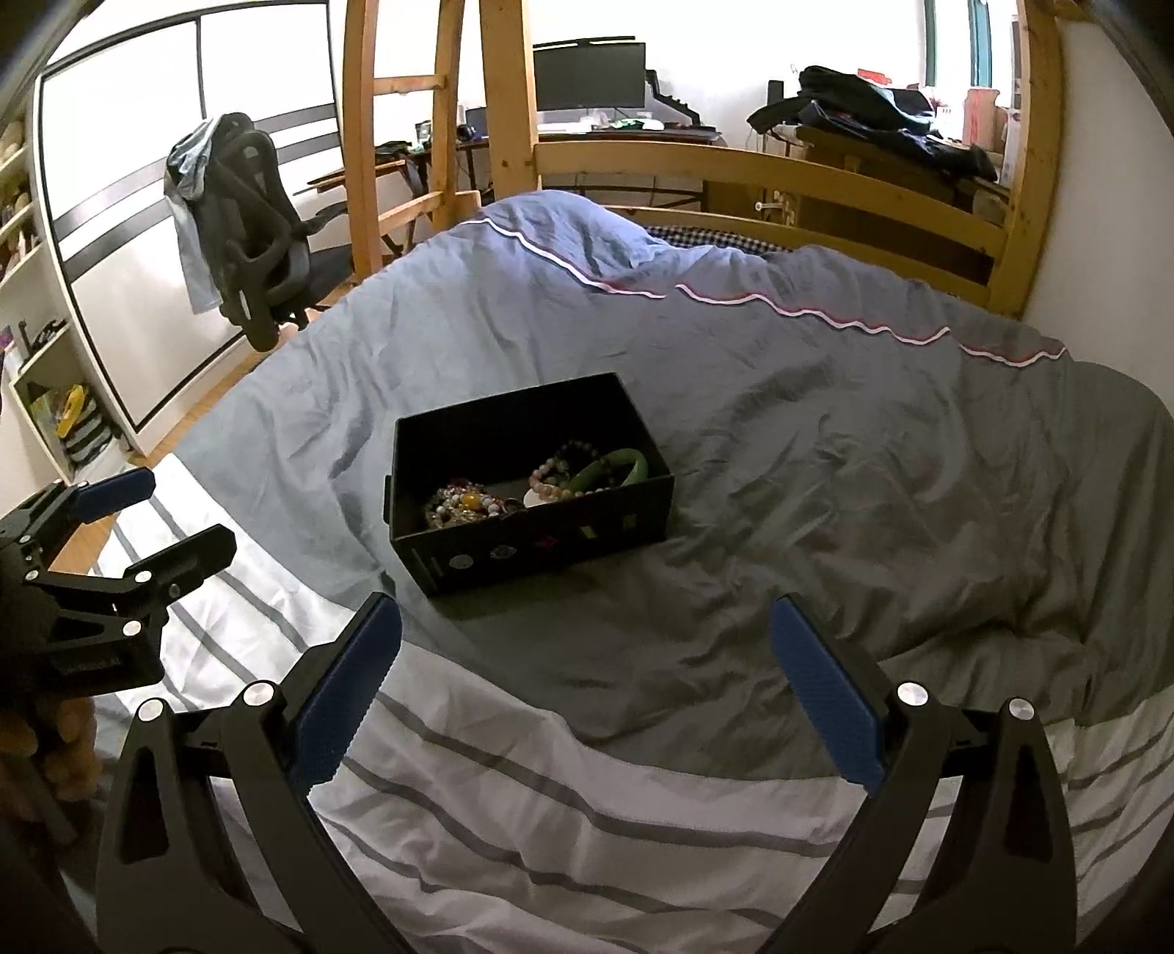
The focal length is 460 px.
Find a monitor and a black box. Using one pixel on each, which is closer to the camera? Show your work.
Monitor: at (613, 84), depth ≈ 131.7 cm
Black box: at (491, 442), depth ≈ 34.7 cm
Comparison: 34.7 < 131.7
Closer: black box
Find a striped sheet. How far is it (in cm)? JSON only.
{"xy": [486, 829], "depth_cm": 17.6}
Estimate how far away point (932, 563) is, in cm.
25.4
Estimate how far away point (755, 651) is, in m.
0.253
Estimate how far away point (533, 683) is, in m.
0.239
